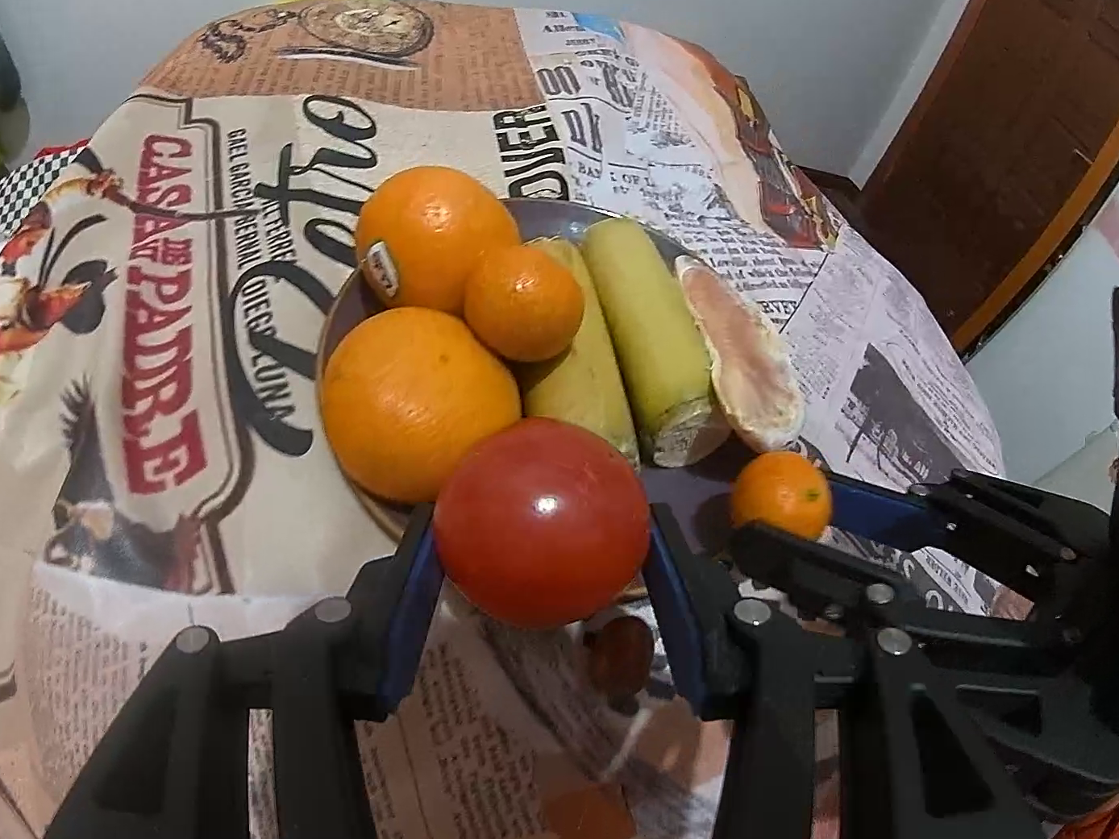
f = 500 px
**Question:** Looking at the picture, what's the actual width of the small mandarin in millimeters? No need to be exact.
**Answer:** 37mm

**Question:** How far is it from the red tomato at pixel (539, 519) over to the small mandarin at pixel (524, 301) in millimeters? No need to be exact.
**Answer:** 73mm

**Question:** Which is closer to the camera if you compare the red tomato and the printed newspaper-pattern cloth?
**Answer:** The red tomato

